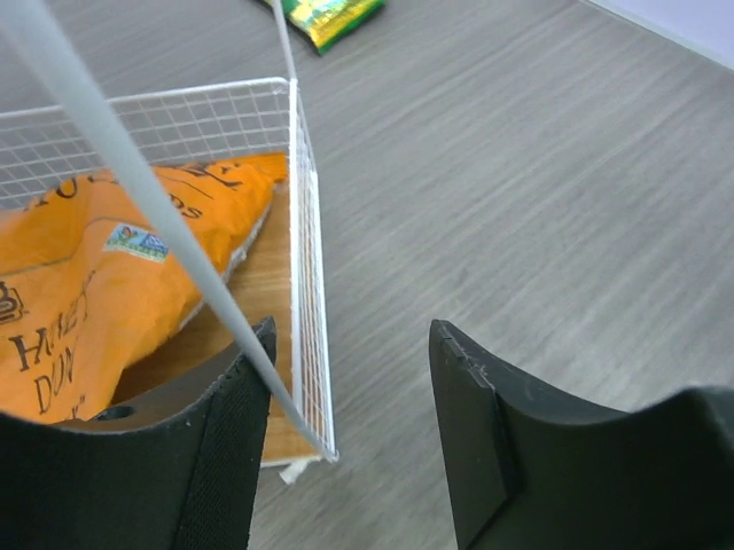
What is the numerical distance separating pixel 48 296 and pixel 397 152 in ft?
0.77

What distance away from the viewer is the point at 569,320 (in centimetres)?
25.9

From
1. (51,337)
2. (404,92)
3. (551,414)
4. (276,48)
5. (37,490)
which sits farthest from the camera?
(276,48)

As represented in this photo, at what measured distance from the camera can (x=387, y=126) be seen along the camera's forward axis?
1.140 ft

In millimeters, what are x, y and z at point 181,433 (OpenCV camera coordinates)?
(-28, 24, 68)

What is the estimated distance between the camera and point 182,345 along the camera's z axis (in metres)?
0.25

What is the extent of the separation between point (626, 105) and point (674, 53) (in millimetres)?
84

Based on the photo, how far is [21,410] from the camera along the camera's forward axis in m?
0.20

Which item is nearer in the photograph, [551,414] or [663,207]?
[551,414]

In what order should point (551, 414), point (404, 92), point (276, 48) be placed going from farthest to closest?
1. point (276, 48)
2. point (404, 92)
3. point (551, 414)

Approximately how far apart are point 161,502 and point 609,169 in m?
0.34

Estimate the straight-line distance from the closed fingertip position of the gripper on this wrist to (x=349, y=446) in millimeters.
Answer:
107

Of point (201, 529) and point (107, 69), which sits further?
point (107, 69)

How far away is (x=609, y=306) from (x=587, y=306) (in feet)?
0.04

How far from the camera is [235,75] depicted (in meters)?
0.39

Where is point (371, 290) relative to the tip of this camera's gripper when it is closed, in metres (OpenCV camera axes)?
(0.005, -0.010, 0.127)

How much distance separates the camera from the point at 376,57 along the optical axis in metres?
0.39

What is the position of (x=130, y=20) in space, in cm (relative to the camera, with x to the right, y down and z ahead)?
(-24.1, -26.1, 45.1)

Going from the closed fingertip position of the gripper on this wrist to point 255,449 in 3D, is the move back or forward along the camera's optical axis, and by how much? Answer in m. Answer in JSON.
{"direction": "back", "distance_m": 0.034}

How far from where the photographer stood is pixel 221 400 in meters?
0.09

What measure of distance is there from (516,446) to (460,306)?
19.7 centimetres

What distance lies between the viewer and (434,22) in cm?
41.4

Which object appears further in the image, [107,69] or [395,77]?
[107,69]

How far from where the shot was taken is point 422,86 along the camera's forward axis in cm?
36.9

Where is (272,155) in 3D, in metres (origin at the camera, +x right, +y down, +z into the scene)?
(-0.064, -0.082, 0.303)

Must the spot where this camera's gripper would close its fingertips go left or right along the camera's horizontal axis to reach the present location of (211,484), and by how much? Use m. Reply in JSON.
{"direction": "left", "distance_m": 0.025}

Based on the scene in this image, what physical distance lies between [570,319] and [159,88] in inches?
14.84
